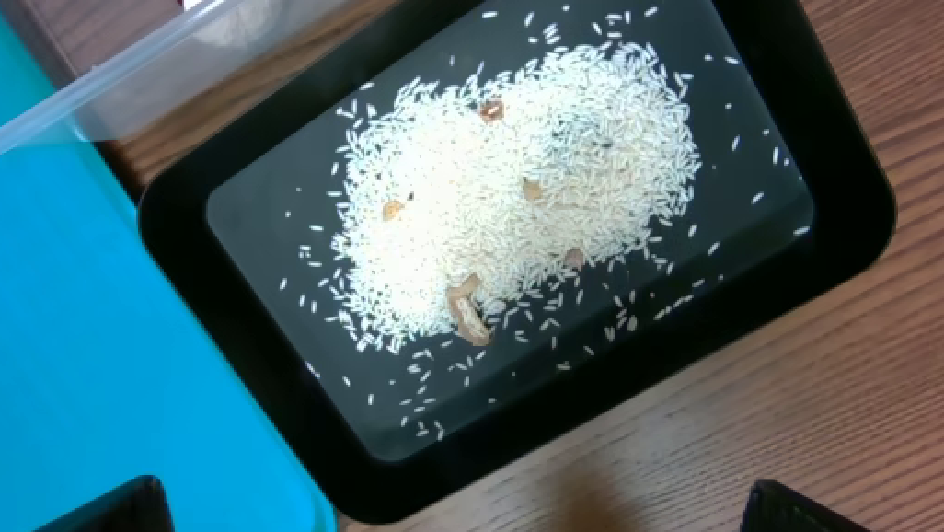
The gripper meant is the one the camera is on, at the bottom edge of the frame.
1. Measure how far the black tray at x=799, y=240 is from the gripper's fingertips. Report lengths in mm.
251 mm.
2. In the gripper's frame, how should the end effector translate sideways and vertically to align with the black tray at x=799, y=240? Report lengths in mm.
161 mm to the right / 22 mm down.
